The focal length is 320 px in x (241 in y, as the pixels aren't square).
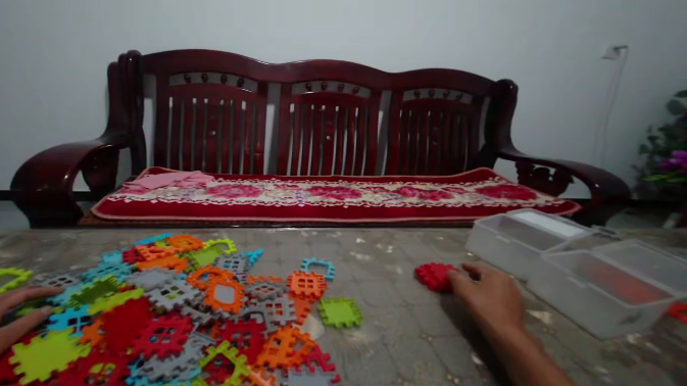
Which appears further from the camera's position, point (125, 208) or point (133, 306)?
point (125, 208)

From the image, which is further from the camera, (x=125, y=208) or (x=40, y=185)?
(x=125, y=208)

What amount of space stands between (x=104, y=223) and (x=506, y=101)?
1.71m

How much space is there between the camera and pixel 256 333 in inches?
15.11

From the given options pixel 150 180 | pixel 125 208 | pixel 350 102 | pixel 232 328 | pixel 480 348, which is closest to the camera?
pixel 232 328

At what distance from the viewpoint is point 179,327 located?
13.97 inches

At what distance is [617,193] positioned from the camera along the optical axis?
123.8 cm

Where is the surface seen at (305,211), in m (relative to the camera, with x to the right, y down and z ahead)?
(-0.119, 0.072, 0.974)

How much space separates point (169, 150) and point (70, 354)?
1109 millimetres

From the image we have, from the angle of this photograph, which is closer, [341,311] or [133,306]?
[133,306]

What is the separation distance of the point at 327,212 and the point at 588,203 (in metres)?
0.90

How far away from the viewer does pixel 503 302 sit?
0.45m

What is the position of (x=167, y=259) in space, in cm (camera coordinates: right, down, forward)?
(-26.8, 13.2, 47.5)

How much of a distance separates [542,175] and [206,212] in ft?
4.42

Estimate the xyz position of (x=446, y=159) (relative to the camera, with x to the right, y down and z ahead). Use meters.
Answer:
(0.479, -0.222, 1.603)

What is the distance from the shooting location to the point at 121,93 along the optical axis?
3.464ft

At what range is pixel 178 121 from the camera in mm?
1205

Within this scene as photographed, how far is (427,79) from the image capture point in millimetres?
1421

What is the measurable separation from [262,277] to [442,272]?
0.914 feet

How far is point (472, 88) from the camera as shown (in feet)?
5.01

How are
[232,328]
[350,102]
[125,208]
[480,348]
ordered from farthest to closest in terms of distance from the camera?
[350,102]
[125,208]
[480,348]
[232,328]

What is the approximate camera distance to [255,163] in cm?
134.1

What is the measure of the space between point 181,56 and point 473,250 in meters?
1.29
